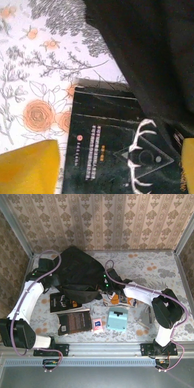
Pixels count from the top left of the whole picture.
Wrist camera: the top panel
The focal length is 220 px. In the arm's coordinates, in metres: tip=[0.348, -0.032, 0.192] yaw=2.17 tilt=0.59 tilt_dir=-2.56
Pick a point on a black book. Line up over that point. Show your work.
Black book: at (104, 127)
Spot straight below the gripper: (118, 118)
Gap right in the picture: about -0.017 m
Gap up in the picture: about -0.010 m
Picture right, in the arm's axes = (cos(yaw), sin(yaw)) = (cos(2.17), sin(2.17)) = (-0.564, 0.826)
Picture up, in the arm's axes = (-sin(yaw), cos(yaw)) = (-0.826, -0.564)
Move = gap right * picture right + gap up * picture up = -0.017 * (-0.564, 0.826) + (-0.010) * (-0.826, -0.564) = (0.018, -0.008) m
Target = tip + move = (0.348, -0.032) + (0.018, -0.008) = (0.366, -0.040) m
Distance to move = sqrt(0.018^2 + (-0.008)^2) = 0.01970 m
Lined up before the move (within 0.02 m)? 0.01970 < 0.02, so yes
